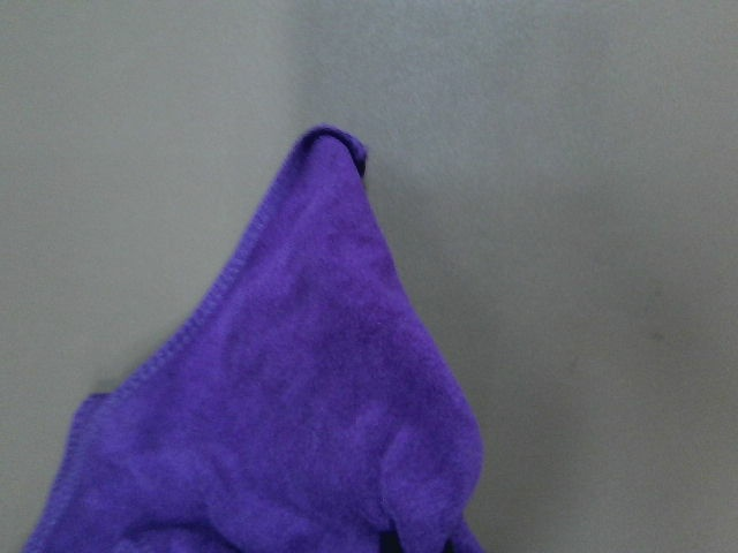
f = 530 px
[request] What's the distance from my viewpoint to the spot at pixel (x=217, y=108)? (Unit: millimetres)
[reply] Roughly 212 millimetres.
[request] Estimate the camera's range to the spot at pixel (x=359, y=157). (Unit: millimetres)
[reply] Roughly 208 millimetres.
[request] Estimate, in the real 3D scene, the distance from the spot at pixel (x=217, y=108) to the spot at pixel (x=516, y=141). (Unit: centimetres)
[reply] Roughly 11.8 centimetres.
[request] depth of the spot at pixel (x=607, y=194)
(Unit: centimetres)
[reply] Roughly 20.3 centimetres.
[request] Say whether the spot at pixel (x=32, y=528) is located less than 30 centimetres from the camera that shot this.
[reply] Yes.
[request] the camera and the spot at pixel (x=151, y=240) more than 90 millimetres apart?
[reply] Yes.
